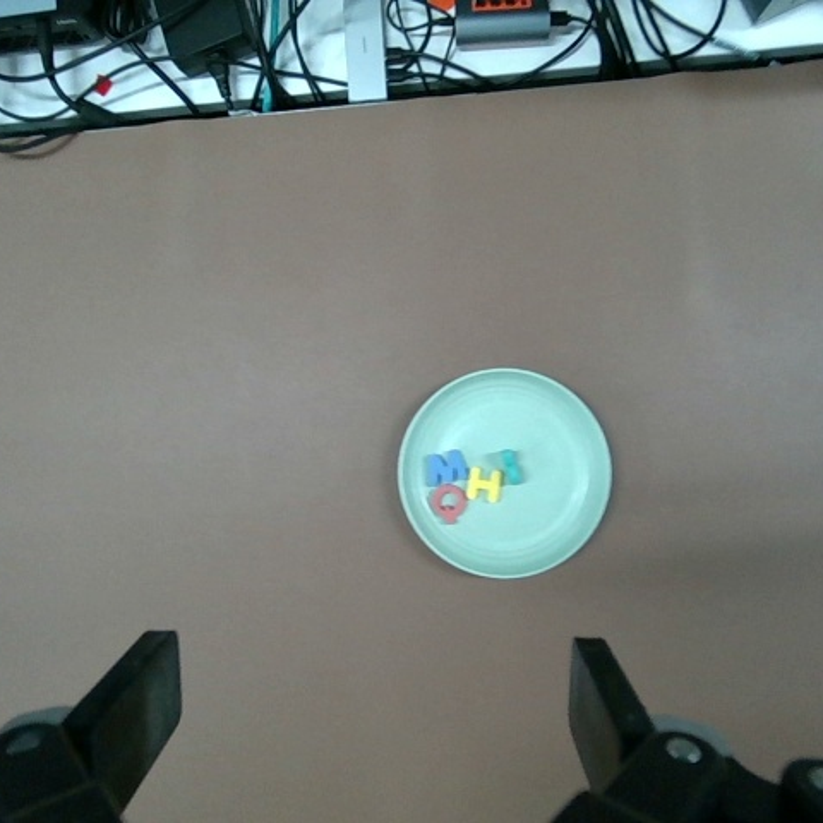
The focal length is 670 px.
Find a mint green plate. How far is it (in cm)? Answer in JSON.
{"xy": [487, 412], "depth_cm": 65.5}
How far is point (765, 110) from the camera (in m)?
0.663
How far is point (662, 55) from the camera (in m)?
0.666
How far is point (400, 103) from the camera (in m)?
0.679
